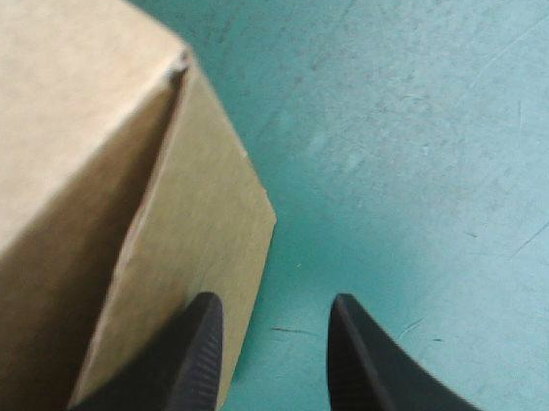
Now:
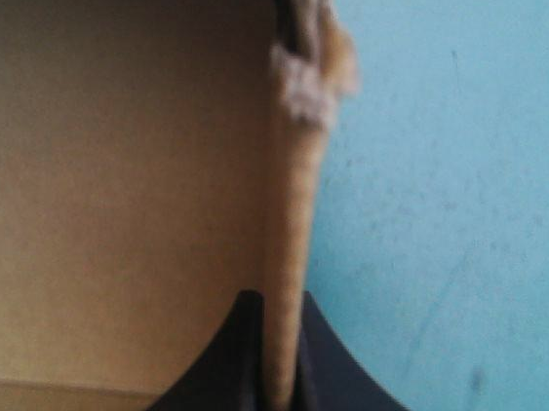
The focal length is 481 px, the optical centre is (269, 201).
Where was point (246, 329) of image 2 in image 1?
on the gripper
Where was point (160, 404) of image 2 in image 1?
on the gripper
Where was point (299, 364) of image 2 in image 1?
on the gripper
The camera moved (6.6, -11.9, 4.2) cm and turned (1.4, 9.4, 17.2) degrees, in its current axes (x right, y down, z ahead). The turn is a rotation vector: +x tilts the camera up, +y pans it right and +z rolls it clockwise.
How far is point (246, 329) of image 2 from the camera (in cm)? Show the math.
In image 1: it moves with the camera, so can't triangulate
Estimated depth ≈ 9.7 cm
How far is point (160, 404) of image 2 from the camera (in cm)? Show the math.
In image 1: it moves with the camera, so can't triangulate
Estimated depth ≈ 7.2 cm
